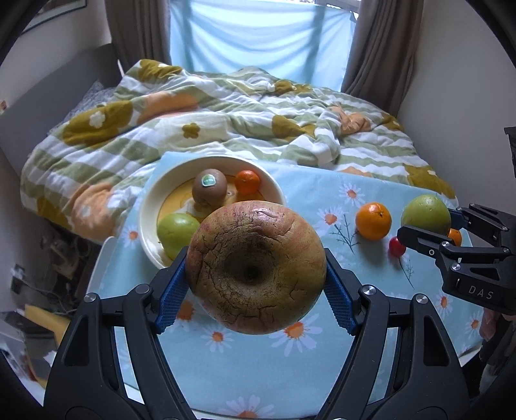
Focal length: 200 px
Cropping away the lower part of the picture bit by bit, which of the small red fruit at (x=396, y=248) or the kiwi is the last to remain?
the kiwi
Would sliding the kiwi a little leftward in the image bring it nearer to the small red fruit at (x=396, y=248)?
no
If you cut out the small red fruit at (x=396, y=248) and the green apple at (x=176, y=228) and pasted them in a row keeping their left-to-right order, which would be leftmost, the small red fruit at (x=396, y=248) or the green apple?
the green apple
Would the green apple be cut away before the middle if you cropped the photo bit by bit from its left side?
yes
